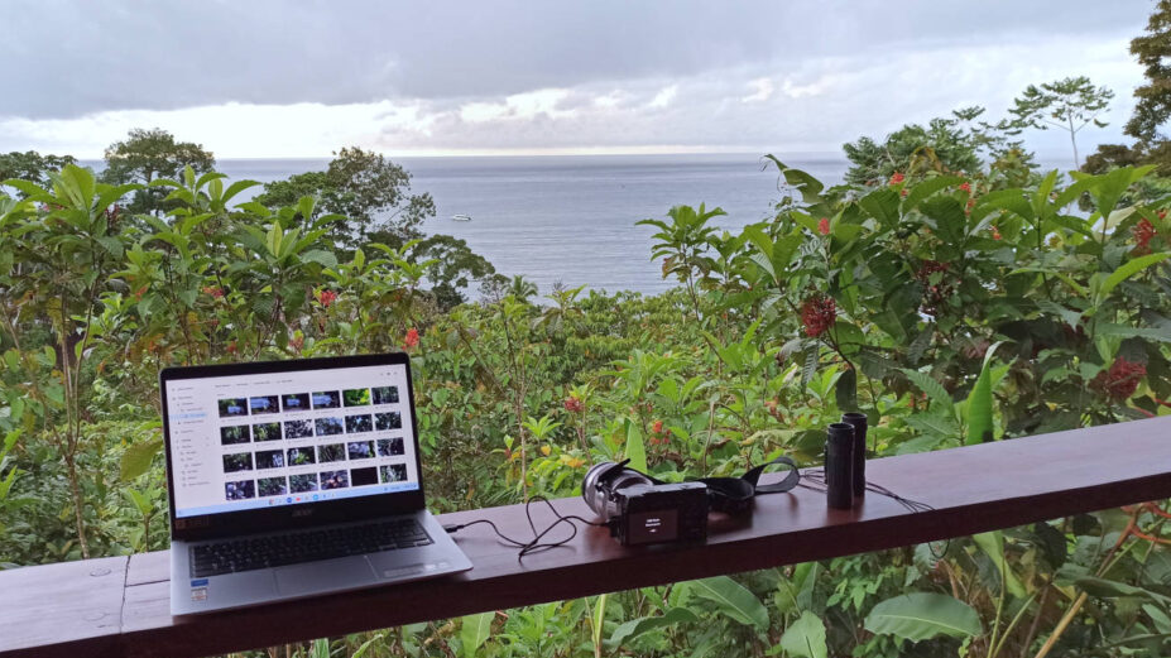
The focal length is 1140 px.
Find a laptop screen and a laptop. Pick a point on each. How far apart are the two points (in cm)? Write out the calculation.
Laptop screen: pixel (289, 438), depth ≈ 141.7 cm
Laptop: pixel (296, 480), depth ≈ 140.9 cm
Offset in the image plane ≈ 5.2 cm
Depth offset = 141.7 − 140.9 = 0.8 cm
Total distance = √(offset in the image plane² + depth offset²) = √(5.2² + 0.8²) = 5.3 cm
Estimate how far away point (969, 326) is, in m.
1.89
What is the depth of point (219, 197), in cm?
184.6
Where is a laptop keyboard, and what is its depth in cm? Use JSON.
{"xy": [306, 547], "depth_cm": 134.5}
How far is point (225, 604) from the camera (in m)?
1.19
